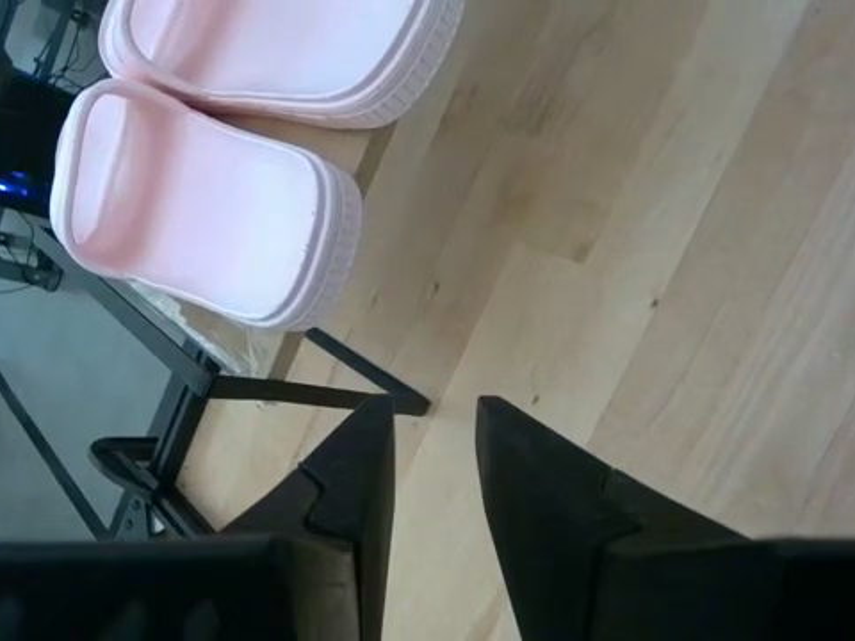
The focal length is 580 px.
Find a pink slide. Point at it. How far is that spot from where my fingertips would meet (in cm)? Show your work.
Where the fingertips would meet: at (441, 426), depth ≈ 11.0 cm
Pink slide: at (202, 210), depth ≈ 26.7 cm
Ahead = object depth - fingertip depth = 26.7 - 11.0 = 15.7 cm
Right of the fingertips ≈ -9.6 cm
Down from the fingertips ≈ -7.2 cm
Total distance = √(ahead² + right² + down²) = √(15.7² + (-9.6)² + (-7.2)²) = 19.8 cm
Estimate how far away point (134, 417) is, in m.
2.069
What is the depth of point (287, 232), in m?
0.227
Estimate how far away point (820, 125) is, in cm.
28.2
